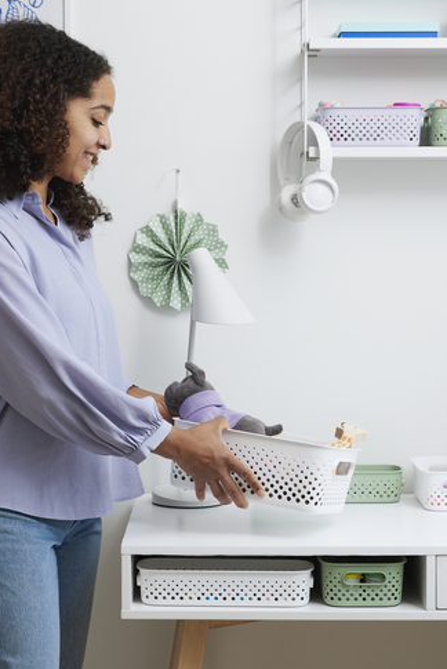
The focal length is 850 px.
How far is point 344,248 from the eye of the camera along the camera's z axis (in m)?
1.92

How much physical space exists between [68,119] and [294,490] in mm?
750

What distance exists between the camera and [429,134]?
5.94 ft

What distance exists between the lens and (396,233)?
1.92m

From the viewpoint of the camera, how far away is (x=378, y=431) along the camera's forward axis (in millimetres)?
1953

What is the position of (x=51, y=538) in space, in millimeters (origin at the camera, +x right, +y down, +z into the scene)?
(-274, 325, 1372)

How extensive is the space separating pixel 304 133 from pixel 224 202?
0.81 ft

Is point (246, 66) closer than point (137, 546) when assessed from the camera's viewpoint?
No

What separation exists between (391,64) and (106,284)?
80 cm

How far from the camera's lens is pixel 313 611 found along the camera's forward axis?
1525mm

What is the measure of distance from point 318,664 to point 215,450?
86cm

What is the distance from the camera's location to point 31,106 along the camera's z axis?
4.41 feet

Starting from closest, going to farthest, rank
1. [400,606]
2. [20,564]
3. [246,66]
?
[20,564] < [400,606] < [246,66]

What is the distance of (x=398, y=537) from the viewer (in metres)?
1.54

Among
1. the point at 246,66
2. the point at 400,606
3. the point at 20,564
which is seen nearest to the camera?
the point at 20,564

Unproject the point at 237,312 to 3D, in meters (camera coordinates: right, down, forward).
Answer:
(0.03, -0.04, 1.68)

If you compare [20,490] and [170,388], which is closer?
[20,490]

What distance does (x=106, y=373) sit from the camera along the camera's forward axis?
150cm

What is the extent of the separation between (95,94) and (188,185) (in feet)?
1.58

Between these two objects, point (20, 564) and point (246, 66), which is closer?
point (20, 564)

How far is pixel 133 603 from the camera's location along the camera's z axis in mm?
1515

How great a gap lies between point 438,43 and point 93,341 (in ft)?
3.07

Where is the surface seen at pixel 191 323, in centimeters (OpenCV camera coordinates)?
(-7, -2, 177)
